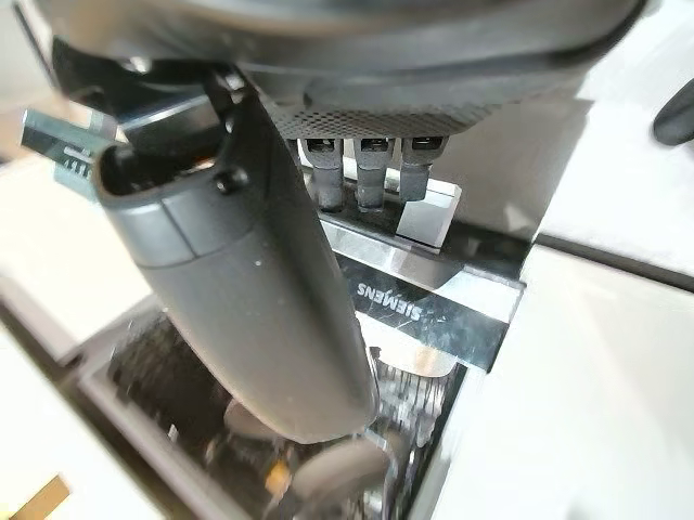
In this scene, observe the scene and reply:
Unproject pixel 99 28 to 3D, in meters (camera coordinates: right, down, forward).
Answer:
(-0.032, -0.032, 0.042)

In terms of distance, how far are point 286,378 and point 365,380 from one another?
0.083 feet

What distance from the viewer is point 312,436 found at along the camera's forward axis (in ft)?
0.301

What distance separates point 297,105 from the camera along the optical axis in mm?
67

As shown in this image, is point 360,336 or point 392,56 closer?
point 392,56

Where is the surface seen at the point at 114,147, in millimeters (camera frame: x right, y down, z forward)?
(-39, -21, 56)

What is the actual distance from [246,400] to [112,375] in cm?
63.6

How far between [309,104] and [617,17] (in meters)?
0.051

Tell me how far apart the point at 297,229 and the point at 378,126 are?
41 millimetres

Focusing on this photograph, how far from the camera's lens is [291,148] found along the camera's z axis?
0.141 meters

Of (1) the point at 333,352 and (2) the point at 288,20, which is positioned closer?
(2) the point at 288,20

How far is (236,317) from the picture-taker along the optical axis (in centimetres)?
6.1

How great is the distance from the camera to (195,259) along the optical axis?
53 millimetres

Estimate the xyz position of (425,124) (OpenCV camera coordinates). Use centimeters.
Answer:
(2.0, -3.7, 8.1)

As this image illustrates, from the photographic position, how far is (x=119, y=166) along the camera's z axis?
0.181ft

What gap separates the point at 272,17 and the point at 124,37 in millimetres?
20

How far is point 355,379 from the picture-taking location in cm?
8.3

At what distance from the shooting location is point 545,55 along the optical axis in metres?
0.047

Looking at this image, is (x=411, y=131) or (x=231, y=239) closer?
(x=231, y=239)

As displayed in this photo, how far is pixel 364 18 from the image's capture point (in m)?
0.044

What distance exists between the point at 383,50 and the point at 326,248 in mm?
39
